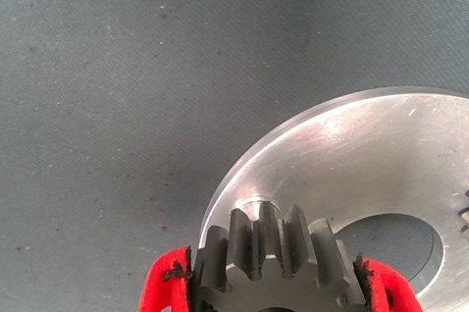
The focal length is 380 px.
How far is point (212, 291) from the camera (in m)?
0.082
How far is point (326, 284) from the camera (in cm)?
8.0
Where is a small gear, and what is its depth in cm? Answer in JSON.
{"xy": [278, 278], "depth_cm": 8.0}
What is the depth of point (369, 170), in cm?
12.0
